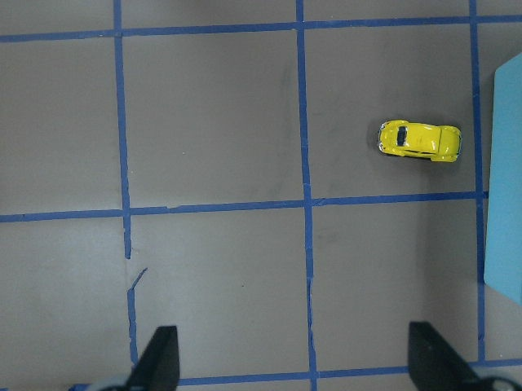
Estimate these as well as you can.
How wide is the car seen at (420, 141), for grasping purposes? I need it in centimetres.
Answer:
4.3 centimetres
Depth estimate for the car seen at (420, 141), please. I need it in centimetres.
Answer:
47.9 centimetres
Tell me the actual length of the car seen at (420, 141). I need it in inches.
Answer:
4.1 inches
